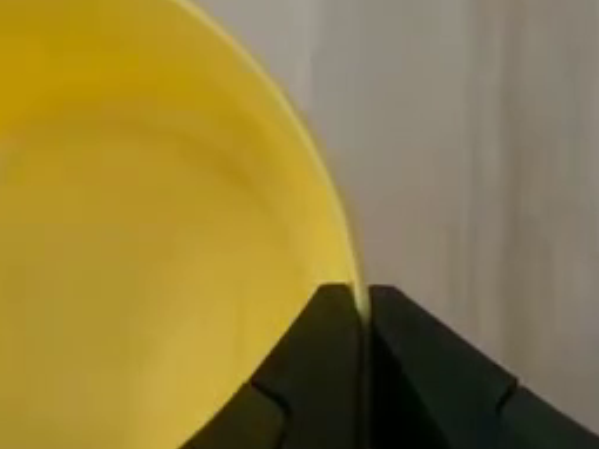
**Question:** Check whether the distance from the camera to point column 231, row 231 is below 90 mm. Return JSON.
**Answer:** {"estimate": false}

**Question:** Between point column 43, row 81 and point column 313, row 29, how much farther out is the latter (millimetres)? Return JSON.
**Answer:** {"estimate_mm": 82}

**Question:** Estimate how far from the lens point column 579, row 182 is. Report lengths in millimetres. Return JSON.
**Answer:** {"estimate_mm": 204}

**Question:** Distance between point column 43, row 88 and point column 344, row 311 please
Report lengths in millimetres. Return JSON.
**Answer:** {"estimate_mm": 74}

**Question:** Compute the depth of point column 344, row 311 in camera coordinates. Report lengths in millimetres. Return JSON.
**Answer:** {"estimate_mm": 95}

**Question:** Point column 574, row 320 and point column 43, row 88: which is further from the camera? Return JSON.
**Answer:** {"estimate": "point column 574, row 320"}

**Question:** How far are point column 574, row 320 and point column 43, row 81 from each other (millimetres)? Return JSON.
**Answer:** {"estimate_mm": 145}

